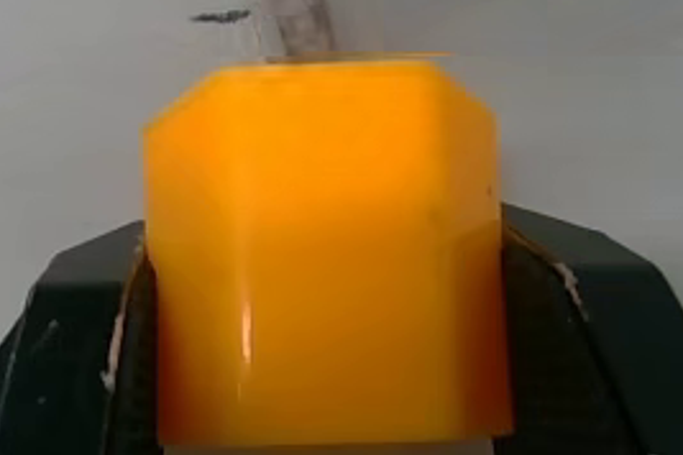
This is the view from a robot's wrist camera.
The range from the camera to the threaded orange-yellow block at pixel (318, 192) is 7.8 cm.
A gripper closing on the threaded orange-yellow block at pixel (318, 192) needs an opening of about 2.9 cm.
